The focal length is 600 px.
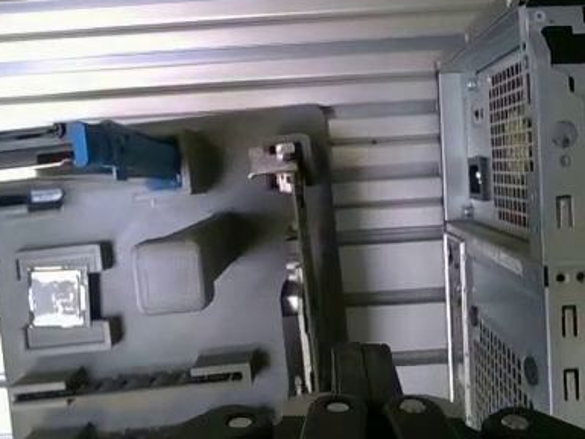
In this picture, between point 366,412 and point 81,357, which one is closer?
point 366,412

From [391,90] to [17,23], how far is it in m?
0.239

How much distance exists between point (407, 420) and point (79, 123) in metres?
0.157

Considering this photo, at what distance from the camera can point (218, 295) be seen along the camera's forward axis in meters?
0.378

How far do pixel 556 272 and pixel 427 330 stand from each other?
0.601 ft

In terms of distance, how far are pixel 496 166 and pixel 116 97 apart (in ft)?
0.765

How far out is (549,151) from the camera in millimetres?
200

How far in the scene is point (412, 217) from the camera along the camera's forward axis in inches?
14.71

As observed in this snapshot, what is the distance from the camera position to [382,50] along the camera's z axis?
1.197ft

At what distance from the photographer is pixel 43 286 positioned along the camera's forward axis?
372 mm

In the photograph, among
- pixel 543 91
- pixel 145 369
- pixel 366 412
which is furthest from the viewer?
pixel 145 369

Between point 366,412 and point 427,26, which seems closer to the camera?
point 366,412

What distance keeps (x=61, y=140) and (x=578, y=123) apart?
185 mm

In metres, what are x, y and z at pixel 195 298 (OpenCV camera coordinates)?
(-0.038, 0.031, 0.239)

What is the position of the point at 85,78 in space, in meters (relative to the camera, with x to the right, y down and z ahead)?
(-0.130, -0.089, 0.378)

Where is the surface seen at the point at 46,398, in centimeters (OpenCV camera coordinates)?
(-14.6, 10.6, 37.0)

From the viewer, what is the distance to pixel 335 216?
1.234ft

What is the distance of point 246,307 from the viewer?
377 mm

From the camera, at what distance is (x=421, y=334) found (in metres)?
0.380

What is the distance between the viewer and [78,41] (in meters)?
0.376

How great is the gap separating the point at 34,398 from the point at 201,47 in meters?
0.235

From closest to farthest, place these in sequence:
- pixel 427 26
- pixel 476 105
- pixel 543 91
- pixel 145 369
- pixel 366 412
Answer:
pixel 366 412 < pixel 543 91 < pixel 476 105 < pixel 427 26 < pixel 145 369
